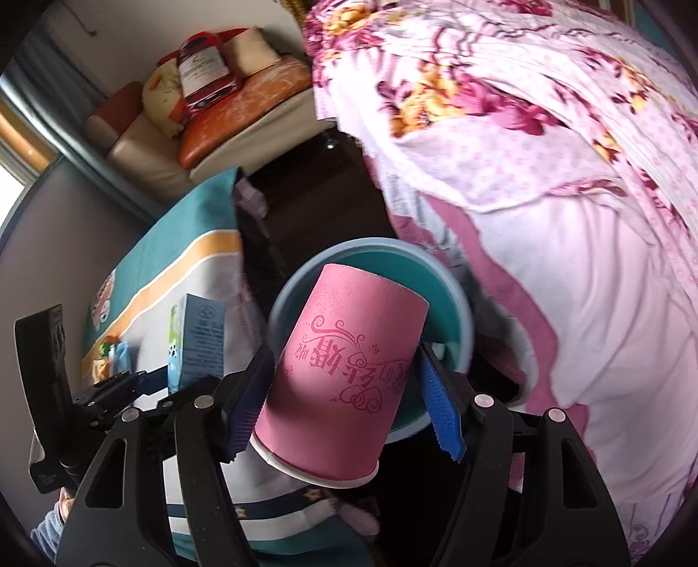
Tell me if the point at (259, 212) is beyond 10 inches from the camera. Reply YES or NO. YES
Tell me if the point at (544, 396) is beyond 4 inches from the camera. Reply YES or NO. YES
Tell me if the point at (451, 409) is beyond 6.8 inches from the camera. Reply YES or NO. NO
Tell me if the point at (483, 376) is beyond 10 inches from the camera. Reply YES or NO. YES
Tell me if the point at (353, 192) is beyond 84 inches from the camera. Reply YES or NO. NO
